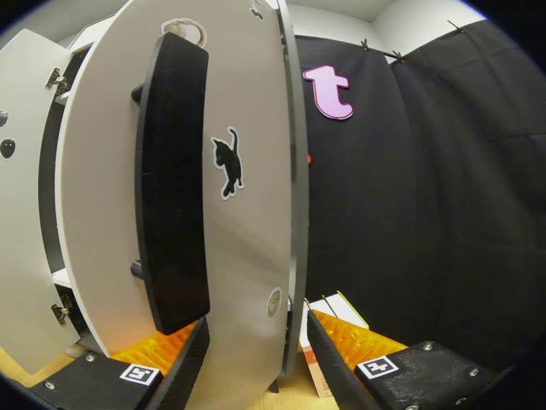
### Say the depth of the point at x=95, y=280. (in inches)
Approximately 3 inches.

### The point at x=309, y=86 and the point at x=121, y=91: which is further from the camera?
That's the point at x=309, y=86.

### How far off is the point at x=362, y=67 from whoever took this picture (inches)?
The camera is 27 inches from the point at x=362, y=67.

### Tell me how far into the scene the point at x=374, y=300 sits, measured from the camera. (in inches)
It's about 29 inches away.

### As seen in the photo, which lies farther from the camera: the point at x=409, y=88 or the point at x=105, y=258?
That would be the point at x=409, y=88.

